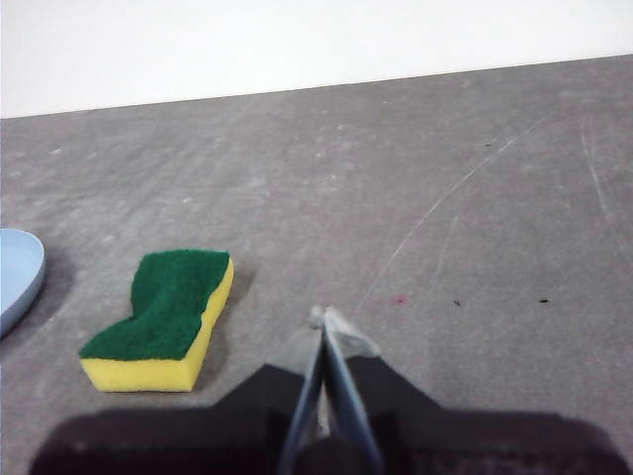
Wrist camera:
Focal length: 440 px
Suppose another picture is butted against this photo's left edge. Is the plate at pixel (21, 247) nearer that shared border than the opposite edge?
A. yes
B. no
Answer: A. yes
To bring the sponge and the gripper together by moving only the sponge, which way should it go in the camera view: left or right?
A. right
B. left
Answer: A. right
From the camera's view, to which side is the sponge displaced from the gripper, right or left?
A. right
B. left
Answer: B. left
